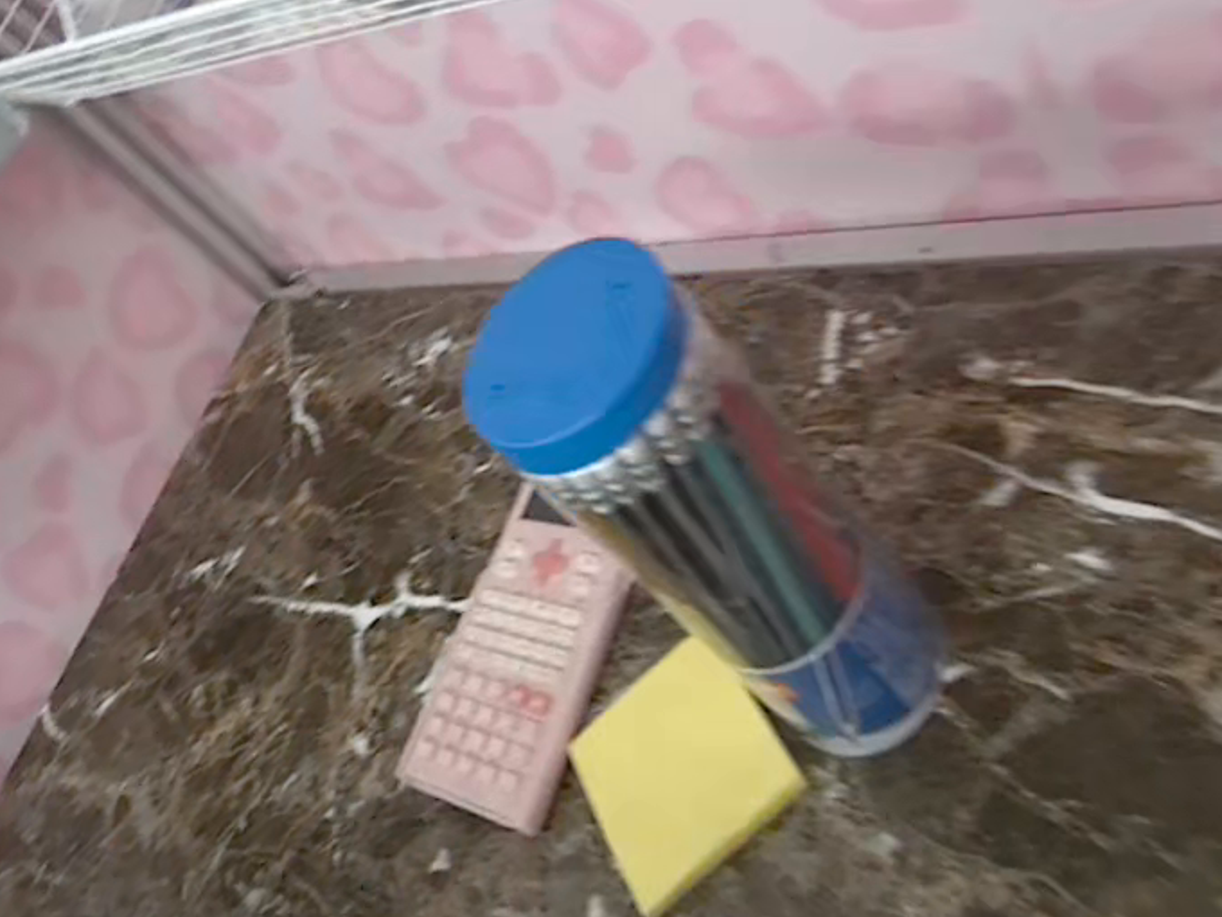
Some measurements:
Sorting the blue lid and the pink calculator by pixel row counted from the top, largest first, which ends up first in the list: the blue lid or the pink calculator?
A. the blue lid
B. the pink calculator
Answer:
B
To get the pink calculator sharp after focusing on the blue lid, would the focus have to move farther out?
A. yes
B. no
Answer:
A
